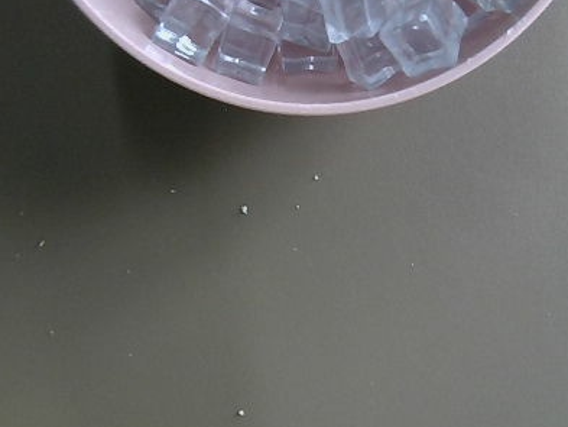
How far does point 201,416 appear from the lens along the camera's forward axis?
33.2cm

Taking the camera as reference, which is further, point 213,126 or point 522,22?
point 213,126

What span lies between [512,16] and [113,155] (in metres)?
0.194

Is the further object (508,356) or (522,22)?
(508,356)

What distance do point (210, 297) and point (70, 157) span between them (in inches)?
3.72

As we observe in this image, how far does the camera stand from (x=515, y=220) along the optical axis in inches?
12.34

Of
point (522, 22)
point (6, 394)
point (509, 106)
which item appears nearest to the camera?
point (522, 22)

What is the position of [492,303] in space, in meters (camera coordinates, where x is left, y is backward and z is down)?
(-0.101, -0.317, 0.044)

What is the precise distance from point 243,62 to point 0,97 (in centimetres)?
13.8

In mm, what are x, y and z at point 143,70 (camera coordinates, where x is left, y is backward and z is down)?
(66, -324, -67)

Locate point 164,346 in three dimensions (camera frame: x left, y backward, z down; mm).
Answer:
(59, -332, 65)

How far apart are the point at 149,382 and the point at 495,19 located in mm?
230

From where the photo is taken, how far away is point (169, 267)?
1.079 feet

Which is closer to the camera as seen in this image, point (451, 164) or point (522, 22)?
point (522, 22)

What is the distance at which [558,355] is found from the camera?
0.315 m

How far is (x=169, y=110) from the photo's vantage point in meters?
0.324

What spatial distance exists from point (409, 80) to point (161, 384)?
7.70 inches

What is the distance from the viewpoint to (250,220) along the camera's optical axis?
0.324 meters

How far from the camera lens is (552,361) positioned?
12.44 inches

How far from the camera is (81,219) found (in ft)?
1.086

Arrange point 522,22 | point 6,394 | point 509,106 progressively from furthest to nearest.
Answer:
point 6,394 → point 509,106 → point 522,22

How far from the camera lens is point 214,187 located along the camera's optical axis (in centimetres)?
32.5

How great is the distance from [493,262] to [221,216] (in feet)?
0.436
